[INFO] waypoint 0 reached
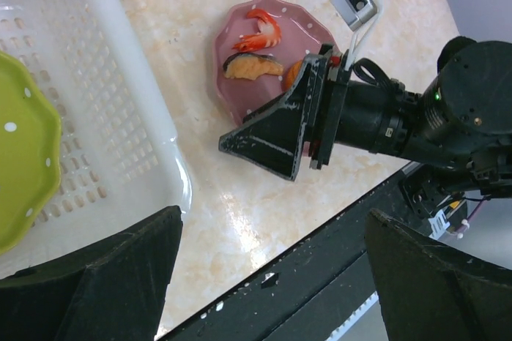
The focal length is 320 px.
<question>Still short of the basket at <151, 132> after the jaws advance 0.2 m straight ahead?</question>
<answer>no</answer>
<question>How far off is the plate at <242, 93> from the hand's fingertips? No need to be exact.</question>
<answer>0.25 m</answer>
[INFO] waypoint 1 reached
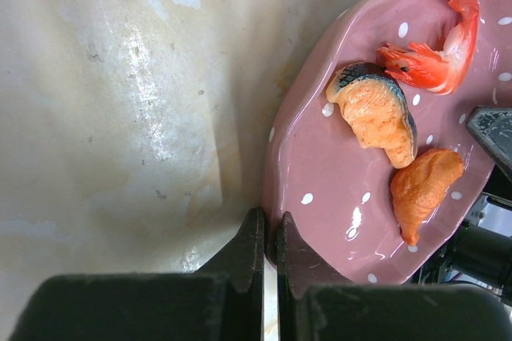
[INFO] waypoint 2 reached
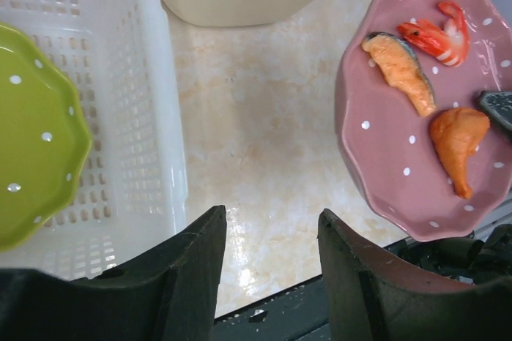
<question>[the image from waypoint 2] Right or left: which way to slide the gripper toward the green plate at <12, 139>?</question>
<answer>left</answer>
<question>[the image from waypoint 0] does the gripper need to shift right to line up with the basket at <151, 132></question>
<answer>no</answer>
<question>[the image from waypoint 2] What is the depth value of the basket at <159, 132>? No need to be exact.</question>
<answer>0.23 m</answer>
